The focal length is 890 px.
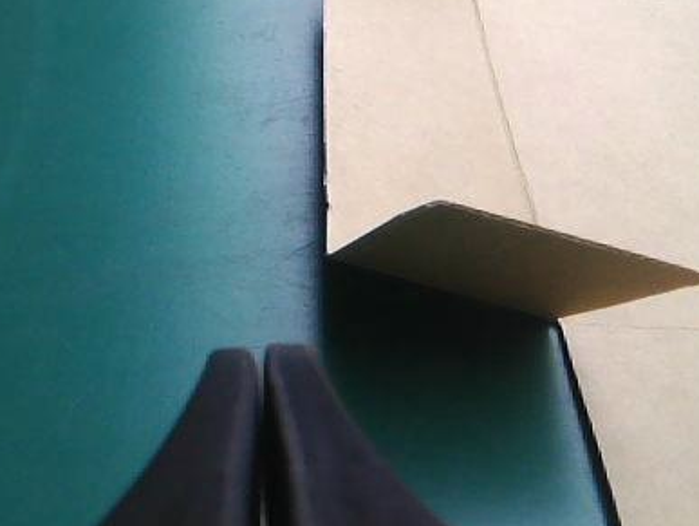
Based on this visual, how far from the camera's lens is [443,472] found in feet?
1.03

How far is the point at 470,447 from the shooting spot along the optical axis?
0.32 meters

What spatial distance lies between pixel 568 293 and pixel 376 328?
7.1cm

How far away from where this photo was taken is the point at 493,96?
470 millimetres

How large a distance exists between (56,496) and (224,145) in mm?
189

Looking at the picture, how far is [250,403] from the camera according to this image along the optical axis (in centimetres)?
10.0

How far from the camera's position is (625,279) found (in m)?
0.31

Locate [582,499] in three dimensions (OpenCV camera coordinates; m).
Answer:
(0.075, 0.077, 0.314)

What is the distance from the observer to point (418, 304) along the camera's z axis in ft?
1.20

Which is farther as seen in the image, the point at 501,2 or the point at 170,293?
the point at 501,2

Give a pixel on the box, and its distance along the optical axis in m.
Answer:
(622, 96), 0.483 m

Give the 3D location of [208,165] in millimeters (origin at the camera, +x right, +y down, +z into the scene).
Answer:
(-65, -45, 409)

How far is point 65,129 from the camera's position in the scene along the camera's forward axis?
414 millimetres

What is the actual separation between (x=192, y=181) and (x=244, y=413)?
313 millimetres

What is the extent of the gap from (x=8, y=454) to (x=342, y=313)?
0.438ft

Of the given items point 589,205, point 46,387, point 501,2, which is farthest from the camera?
point 501,2

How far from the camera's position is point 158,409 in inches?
12.37

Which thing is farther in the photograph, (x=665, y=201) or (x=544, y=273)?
(x=665, y=201)
